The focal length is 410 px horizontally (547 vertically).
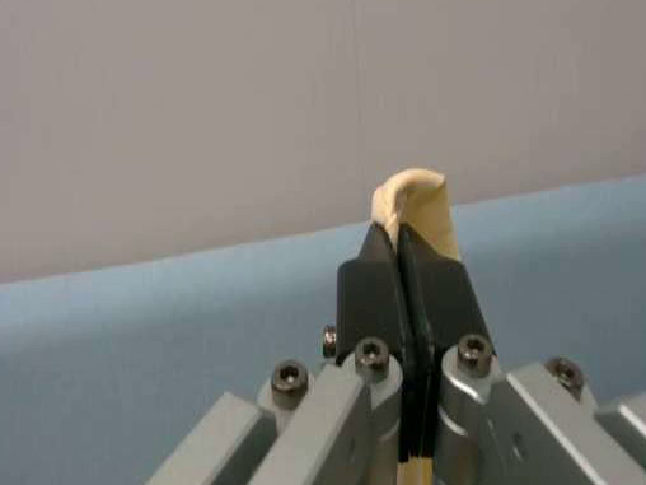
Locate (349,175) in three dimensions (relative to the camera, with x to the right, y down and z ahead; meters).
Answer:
(0.043, -0.080, 0.655)

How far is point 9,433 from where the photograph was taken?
535mm

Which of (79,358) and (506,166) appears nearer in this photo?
(79,358)

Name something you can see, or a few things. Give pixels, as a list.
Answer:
- garment (415, 201)

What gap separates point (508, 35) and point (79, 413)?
730 millimetres

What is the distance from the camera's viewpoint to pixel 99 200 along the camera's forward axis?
1.984ft

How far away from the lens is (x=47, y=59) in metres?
0.552

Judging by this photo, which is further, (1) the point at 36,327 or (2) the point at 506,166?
(2) the point at 506,166

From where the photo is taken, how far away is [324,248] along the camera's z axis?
58.6 cm

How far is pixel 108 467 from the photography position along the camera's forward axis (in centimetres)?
56.2

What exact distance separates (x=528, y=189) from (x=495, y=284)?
0.203 meters

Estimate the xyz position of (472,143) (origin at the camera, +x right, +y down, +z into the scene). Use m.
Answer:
(0.248, -0.123, 0.669)

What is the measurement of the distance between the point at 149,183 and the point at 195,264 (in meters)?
0.118

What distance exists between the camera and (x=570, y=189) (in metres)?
0.633

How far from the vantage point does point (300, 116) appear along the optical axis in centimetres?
62.0

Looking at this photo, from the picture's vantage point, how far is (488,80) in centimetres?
64.7

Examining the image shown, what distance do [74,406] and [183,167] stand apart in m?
0.273
